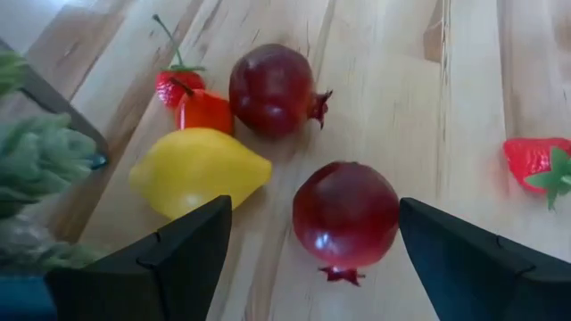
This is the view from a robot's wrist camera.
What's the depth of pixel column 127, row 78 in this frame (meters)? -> That's 0.187 m.
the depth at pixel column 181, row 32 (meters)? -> Around 0.204 m.
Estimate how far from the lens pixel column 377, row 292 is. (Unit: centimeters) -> I'd estimate 15.3 cm.
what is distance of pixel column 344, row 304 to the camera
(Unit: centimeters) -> 14.9 cm.
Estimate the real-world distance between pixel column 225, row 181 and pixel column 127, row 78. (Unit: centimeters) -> I get 11.1 cm.
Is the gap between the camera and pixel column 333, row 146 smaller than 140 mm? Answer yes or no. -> no
